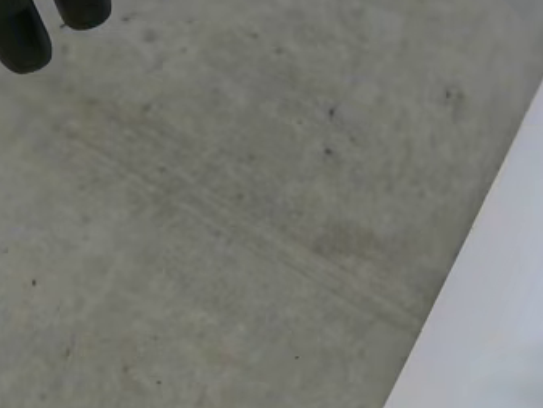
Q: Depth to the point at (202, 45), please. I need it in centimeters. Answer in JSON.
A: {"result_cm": 60.0}
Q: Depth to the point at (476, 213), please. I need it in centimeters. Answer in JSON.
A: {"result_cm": 60.2}
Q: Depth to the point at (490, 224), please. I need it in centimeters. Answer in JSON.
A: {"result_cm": 54.8}
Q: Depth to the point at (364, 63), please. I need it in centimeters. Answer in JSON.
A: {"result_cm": 61.8}
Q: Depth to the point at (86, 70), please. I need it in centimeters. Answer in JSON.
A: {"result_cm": 58.2}
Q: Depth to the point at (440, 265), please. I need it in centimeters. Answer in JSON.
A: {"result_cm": 58.9}
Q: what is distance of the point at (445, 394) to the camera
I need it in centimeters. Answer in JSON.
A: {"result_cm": 44.1}
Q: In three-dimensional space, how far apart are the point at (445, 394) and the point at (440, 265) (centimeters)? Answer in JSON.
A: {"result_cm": 17.0}
